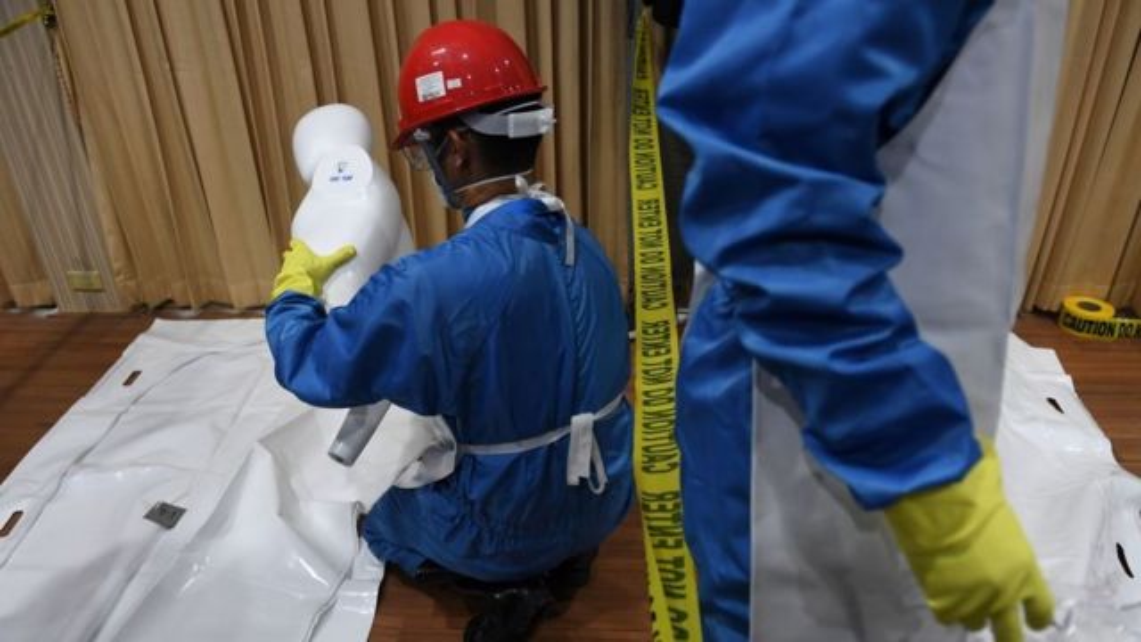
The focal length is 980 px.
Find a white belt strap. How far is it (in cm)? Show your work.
Position in the image: (574, 448)
Opposite edges: (459, 450), (598, 446)
Span in pixels = √((598 − 459)² + (450 − 446)²) = 139 px
Real span ≈ 27.2 cm
Distance = focal length × real span ÷ span in pixels = 980 × 27.2 ÷ 139 = 191.8 cm
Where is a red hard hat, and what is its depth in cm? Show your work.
Position in the image: (460, 74)
Opposite edges: (400, 97), (521, 50)
Span in pixels = √((521 − 400)² + (97 − 50)²) = 130 px
Real span ≈ 24.6 cm
Distance = focal length × real span ÷ span in pixels = 980 × 24.6 ÷ 130 = 185.4 cm
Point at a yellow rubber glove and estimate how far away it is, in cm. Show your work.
Position in the image: (307, 268)
Opposite edges: (273, 284), (355, 248)
Span in pixels = √((355 − 273)² + (284 − 248)²) = 90 px
Real span ≈ 17.2 cm
Distance = focal length × real span ÷ span in pixels = 980 × 17.2 ÷ 90 = 187.3 cm
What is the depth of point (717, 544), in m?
1.287
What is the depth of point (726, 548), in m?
1.275
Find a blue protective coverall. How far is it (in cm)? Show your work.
Position in the image: (484, 387)
Opposite edges: (434, 248), (541, 569)
Span in pixels = √((541 − 434)² + (569 − 248)²) = 338 px
Real span ≈ 62.4 cm
Distance = focal length × real span ÷ span in pixels = 980 × 62.4 ÷ 338 = 180.9 cm
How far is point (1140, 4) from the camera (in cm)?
275.0
